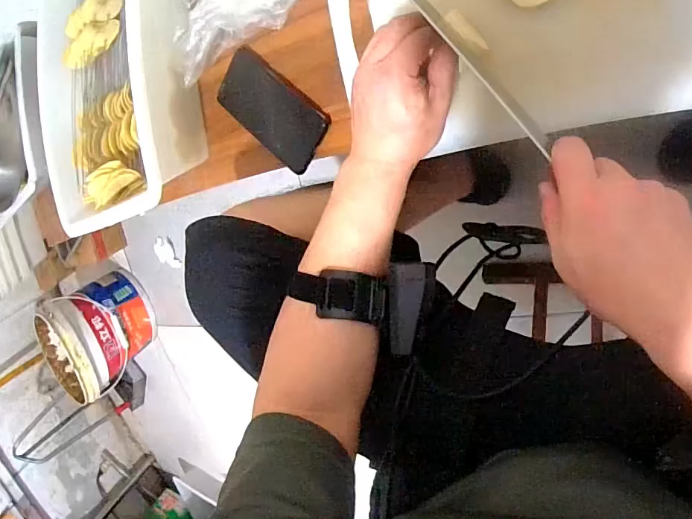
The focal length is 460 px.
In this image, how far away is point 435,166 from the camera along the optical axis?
0.590 metres

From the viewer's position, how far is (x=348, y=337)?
0.333 metres

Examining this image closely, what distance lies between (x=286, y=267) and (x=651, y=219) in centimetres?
27.2

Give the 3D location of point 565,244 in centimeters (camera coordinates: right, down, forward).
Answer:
(12.0, -0.8, 23.0)

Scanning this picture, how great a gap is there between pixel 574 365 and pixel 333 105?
0.342 m

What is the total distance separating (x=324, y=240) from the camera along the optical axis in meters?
0.353

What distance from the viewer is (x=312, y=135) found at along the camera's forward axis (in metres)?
0.476

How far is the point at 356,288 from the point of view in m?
0.335

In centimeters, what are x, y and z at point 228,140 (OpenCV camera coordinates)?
(-15.4, -13.9, 54.3)

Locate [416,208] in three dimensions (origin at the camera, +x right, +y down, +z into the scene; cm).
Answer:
(9.4, -6.7, 60.4)

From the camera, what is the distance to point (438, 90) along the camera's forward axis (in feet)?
1.059

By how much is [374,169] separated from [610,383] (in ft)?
0.790

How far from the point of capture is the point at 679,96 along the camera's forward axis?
0.280 metres

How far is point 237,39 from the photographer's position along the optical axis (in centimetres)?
48.4

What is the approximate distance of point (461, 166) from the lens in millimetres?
610
